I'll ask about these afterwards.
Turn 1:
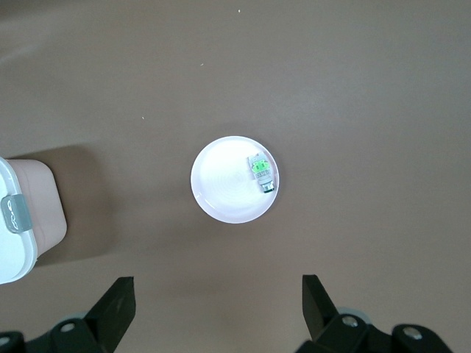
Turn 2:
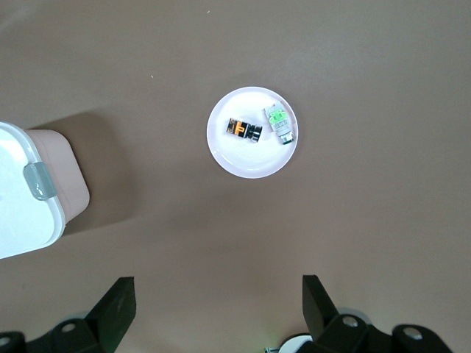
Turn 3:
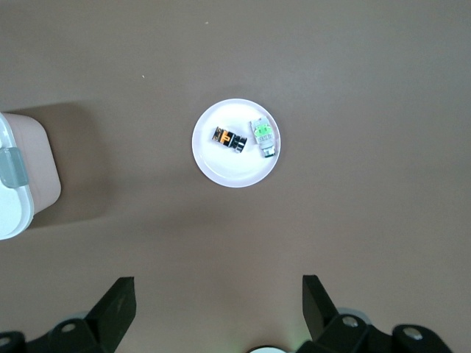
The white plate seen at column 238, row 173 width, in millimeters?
Approximately 186 mm
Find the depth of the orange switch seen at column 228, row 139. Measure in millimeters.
Approximately 572 mm
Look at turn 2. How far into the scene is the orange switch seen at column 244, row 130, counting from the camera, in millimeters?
Approximately 556 mm
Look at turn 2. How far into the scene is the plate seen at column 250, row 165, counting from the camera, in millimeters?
Approximately 603 mm
